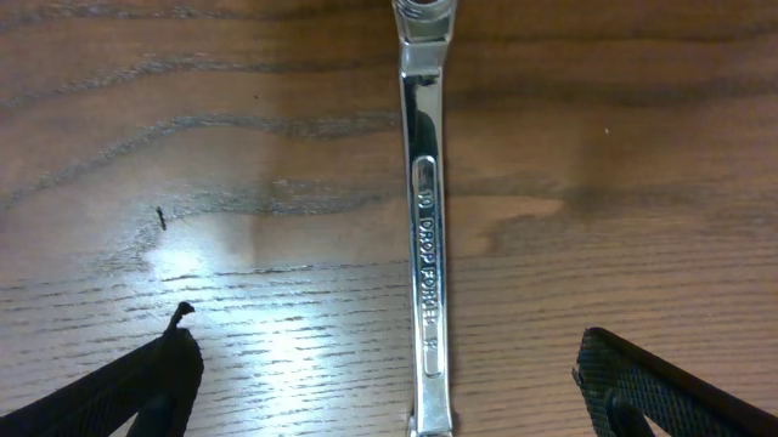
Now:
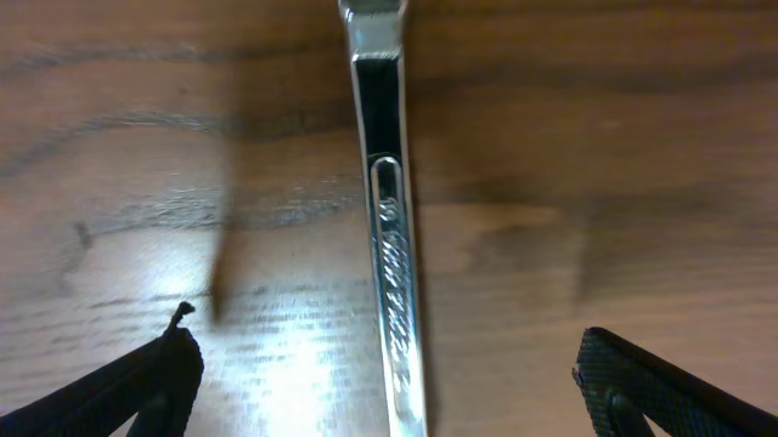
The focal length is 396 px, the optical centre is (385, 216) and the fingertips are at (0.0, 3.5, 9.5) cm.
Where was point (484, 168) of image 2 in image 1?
[503, 165]
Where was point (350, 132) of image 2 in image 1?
[395, 135]
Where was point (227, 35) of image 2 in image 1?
[296, 52]
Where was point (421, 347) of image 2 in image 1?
[446, 318]
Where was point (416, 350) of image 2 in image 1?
[442, 320]
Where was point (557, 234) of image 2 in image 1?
[561, 223]
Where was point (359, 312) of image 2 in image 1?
[393, 288]
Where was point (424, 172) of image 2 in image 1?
[454, 168]
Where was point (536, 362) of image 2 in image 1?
[543, 333]
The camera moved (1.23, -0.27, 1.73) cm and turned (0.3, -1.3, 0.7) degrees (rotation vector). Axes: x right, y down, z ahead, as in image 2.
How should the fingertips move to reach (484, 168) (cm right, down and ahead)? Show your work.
Match in image 1: (503, 165)
Lens distortion: small
Without the rotation = (503, 165) rotated by (-0.3, 1.3, -0.7) degrees = (512, 165)
Parallax in x = 512 − 484 = 28 px
Pixels from centre = 512 − 385 = 127 px
Depth = (focal length × move right − pixels from centre × move ahead) / parallax = (396 × 1.23 − 127 × 1.73) / 28 = (487.08 − 219.71) / 28 = 267.37 / 28 = 9.5 cm
Right of the camera = (x − centre x) × depth / focal length = (484 − 385) × 9.5 / 396 = 2.4 cm
Down from the camera = (y − centre y) × depth / focal length = (168 − 216) × 9.5 / 396 = -1.2 cm
From the fingertips = (right, down, depth) − fingertips = (2.4, -1.2, 9.5) − (0.0, 3.5, 9.5) = (2.4, -4.7, 0.0) cm
Between the fingers? no
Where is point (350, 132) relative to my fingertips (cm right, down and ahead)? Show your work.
Match in image 1: (395, 135)
Lens distortion: small
Without the rotation = (395, 135) rotated by (-0.3, 1.3, -0.7) degrees = (403, 137)
Parallax in x = 403 − 350 = 53 px
Pixels from centre = 403 − 385 = 18 px
Depth = (focal length × move right − pixels from centre × move ahead) / parallax = (396 × 1.23 − 18 × 1.73) / 53 = (487.08 − 31.14) / 53 = 455.94 / 53 = 8.6 cm
Right of the camera = (x − centre x) × depth / focal length = (350 − 385) × 8.6 / 396 = -0.8 cm
Down from the camera = (y − centre y) × depth / focal length = (132 − 216) × 8.6 / 396 = -1.8 cm
From the fingertips = (right, down, depth) − fingertips = (-0.8, -1.8, 8.6) − (0.0, 3.5, 9.5) = (-0.8, -5.3, -0.9) cm
Between the fingers? no
